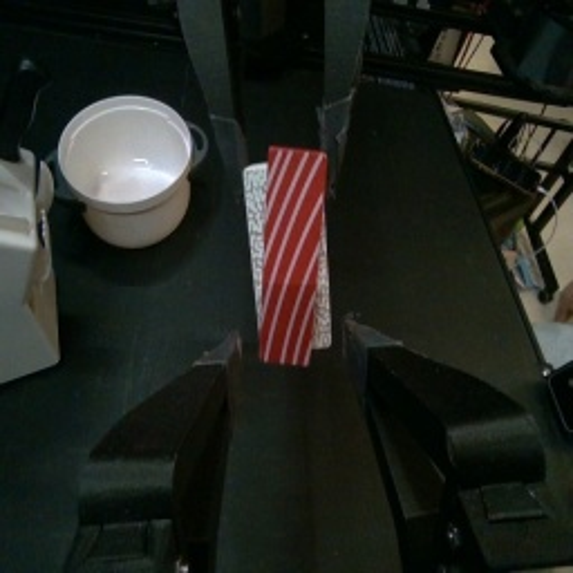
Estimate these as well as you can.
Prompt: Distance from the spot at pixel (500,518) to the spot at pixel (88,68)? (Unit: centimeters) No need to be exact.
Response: approx 53 cm

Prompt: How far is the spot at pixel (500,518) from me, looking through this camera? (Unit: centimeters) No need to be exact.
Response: 5 cm.

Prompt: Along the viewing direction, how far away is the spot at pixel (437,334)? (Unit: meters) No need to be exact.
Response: 0.33 m.

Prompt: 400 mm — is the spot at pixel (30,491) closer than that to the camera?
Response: Yes.

